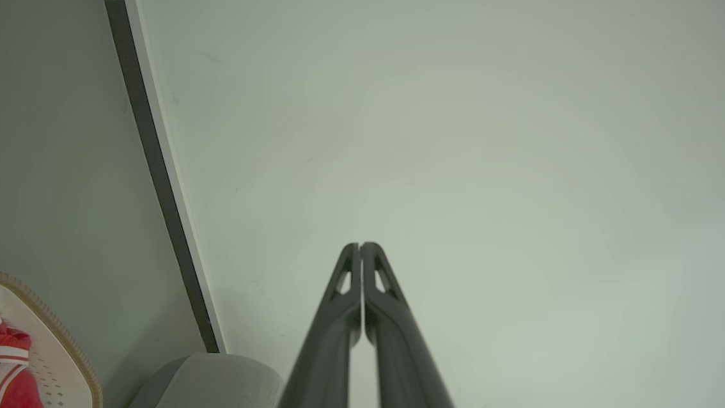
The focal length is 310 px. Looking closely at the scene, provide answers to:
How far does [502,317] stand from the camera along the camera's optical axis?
88.9 cm

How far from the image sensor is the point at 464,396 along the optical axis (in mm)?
1028

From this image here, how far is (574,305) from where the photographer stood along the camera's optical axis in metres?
0.866

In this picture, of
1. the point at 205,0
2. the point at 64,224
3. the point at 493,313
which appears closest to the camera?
the point at 64,224

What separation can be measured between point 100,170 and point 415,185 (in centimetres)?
64.2

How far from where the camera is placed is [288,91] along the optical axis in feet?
2.134

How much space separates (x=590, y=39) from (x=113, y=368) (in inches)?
45.05

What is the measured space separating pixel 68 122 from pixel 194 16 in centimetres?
29.7

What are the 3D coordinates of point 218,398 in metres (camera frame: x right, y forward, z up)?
(-0.288, 0.578, -0.389)

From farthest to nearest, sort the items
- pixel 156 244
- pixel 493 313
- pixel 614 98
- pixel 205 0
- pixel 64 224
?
pixel 493 313
pixel 156 244
pixel 614 98
pixel 205 0
pixel 64 224

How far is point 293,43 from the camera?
2.025 ft

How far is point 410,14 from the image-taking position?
597 mm

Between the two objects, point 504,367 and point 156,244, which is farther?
point 504,367

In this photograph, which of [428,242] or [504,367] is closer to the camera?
[428,242]

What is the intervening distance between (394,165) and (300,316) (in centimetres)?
52.5

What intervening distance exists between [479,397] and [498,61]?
1.043 metres

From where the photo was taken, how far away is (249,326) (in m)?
0.914

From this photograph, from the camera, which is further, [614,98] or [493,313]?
[493,313]

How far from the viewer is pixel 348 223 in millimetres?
772

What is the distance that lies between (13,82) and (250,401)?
0.658 meters

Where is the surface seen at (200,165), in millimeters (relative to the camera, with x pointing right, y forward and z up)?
(-375, 714, 90)

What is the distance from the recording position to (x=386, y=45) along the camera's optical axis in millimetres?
618

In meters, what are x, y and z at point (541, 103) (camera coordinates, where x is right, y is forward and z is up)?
(0.368, 0.659, 0.206)
